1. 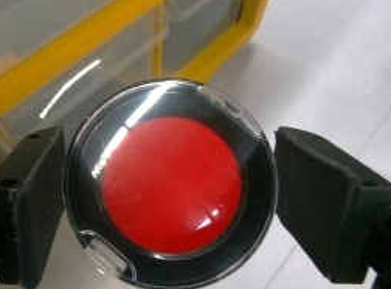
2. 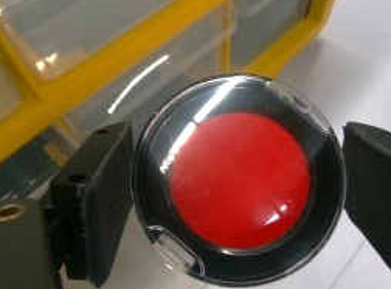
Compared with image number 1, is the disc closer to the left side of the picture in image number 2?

no

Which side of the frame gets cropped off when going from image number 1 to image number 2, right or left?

right

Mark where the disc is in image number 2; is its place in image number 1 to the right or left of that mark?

left

